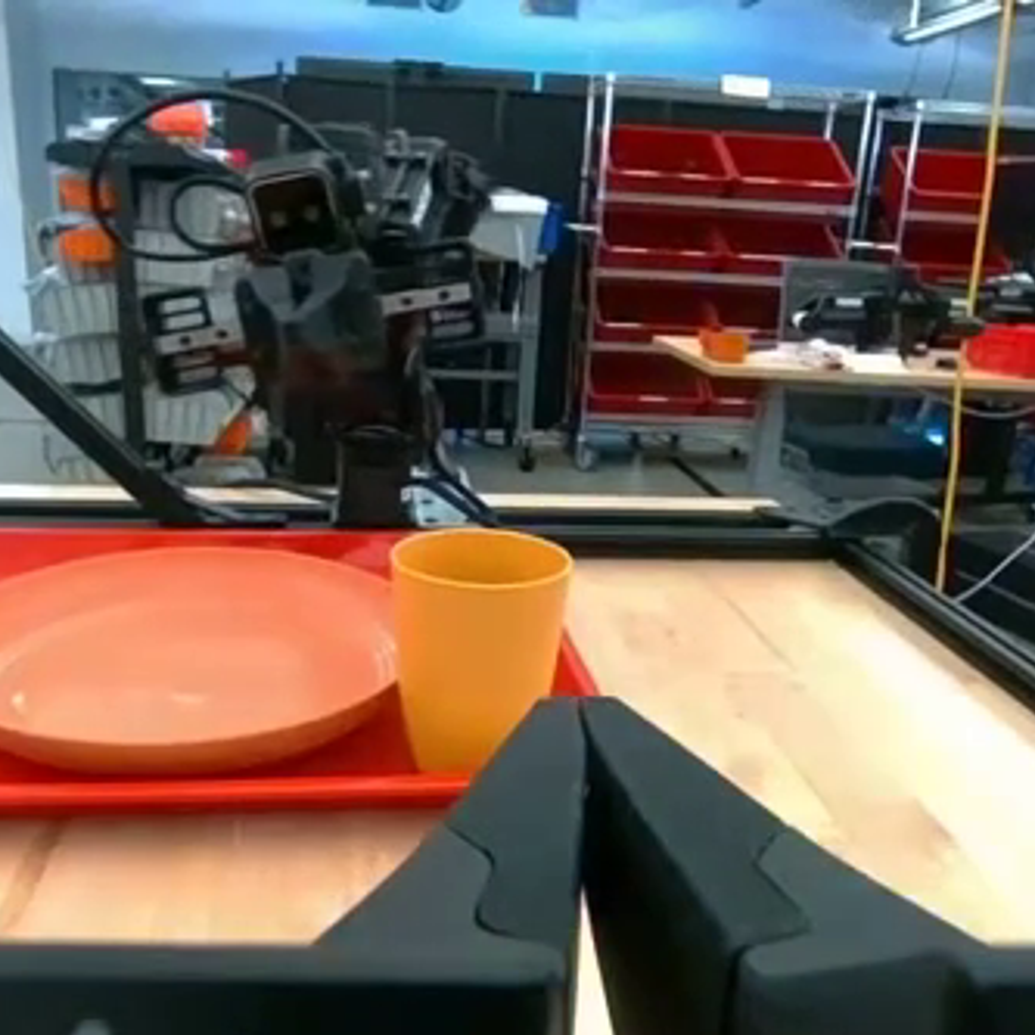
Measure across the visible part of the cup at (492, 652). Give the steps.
Actual span ≈ 6.8 cm
Edge pixels: (396, 652), (557, 652)
Apparent span = 557 - 396 = 161 px
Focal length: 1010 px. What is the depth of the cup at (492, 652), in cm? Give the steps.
Distance = focal length · actual span / apparent span = 1010 · 6.8 / 161 = 42.7 cm
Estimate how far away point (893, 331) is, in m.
2.613
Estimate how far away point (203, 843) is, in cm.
39.6
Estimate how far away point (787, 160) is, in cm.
367.4
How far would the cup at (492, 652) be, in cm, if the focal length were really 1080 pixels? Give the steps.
Distance = focal length · actual span / apparent span = 1080 · 6.8 / 161 = 45.6 cm
